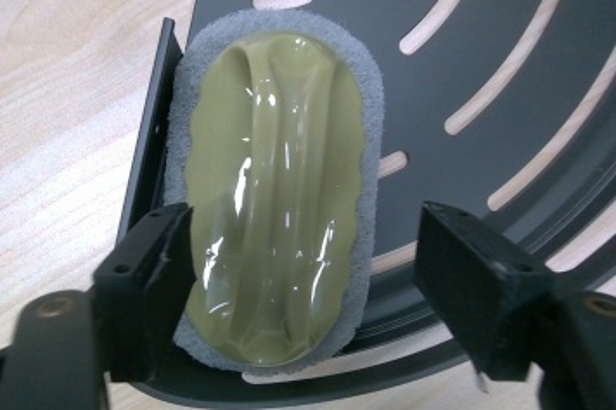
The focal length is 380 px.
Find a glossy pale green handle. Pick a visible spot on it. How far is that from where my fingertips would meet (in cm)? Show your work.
Where the fingertips would meet: at (300, 229), depth ≈ 11.4 cm
Glossy pale green handle: at (274, 182), depth ≈ 10.2 cm
Forward = object depth − fingertip depth = 10.2 − 11.4 = -1.2 cm
Right of the fingertips ≈ -0.8 cm
Down from the fingertips ≈ -1.3 cm
Distance = √(forward² + right² + down²) = √((-1.2)² + (-0.8)² + (-1.3)²) = 1.9 cm
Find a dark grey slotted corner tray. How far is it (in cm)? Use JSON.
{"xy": [462, 165], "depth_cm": 16.9}
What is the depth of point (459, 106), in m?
0.167
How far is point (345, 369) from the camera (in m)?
0.172
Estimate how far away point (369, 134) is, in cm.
12.3
